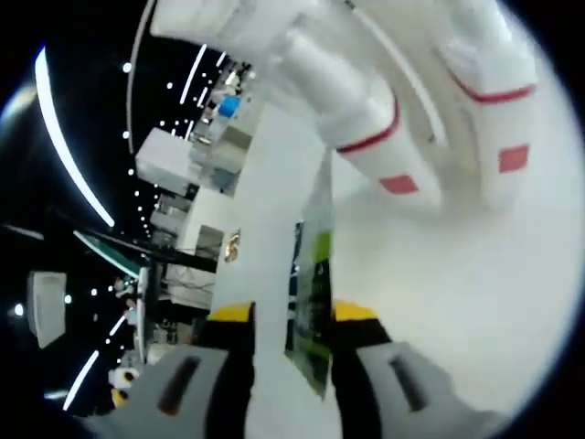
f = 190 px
Could you estimate how far the surface at column 238, row 76 is from the camera? [m] Digits only.
=> 3.88
Estimate the real-world distance between the surface at column 247, row 114 and the surface at column 215, row 128. [m] Digits only.
=> 0.74
Compute the depth of the surface at column 247, row 114 in camera coordinates. [m] Digits only.
=> 2.29
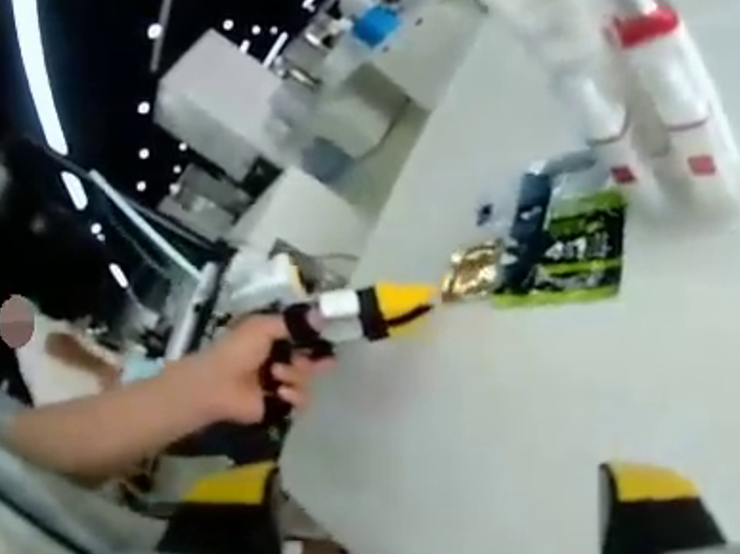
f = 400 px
Could you estimate how far the surface at column 565, row 186 is from the camera? [m] Digits only.
=> 0.32
Estimate the real-world distance between the surface at column 565, row 186 and the surface at column 396, row 119. [m] Digits only.
=> 3.61
Compute the depth of the surface at column 306, row 491 in camera coordinates. [m] Digits only.
=> 0.40
